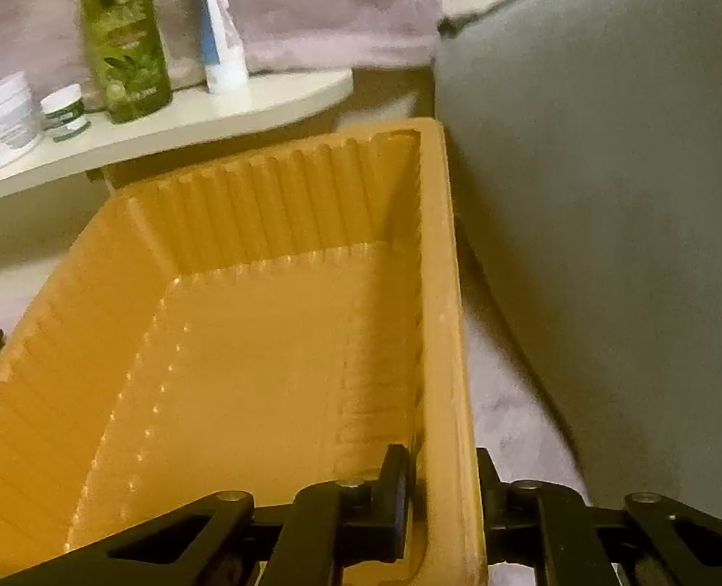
i need the depth for the spot at pixel (652,543)
Roughly is fine.
~6 cm

Need depth of the spot at pixel (551,134) from the camera. Roughly is fine.
~18 cm

Give the depth of the spot at pixel (58,355) relative to the camera. Roughly is fine.
~21 cm

Nearer to camera: the spot at pixel (500,423), or the spot at pixel (207,273)?
The spot at pixel (500,423)

Which is at a greater distance from the camera, the spot at pixel (587,531) or the spot at pixel (74,501)?
The spot at pixel (74,501)

